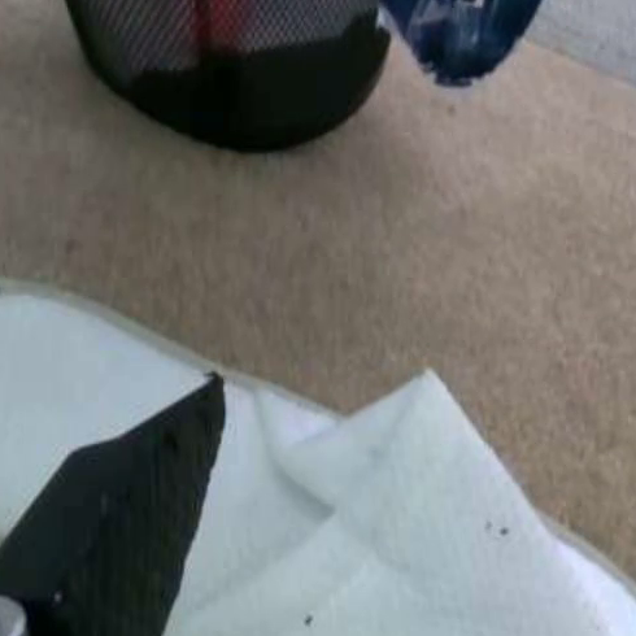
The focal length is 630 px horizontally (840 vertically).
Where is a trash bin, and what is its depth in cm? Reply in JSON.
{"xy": [248, 47], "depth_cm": 33.1}
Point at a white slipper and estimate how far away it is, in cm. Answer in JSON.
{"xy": [391, 635], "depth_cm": 18.4}
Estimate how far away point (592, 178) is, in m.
0.49
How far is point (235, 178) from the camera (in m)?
0.32
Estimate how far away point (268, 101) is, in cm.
33.8
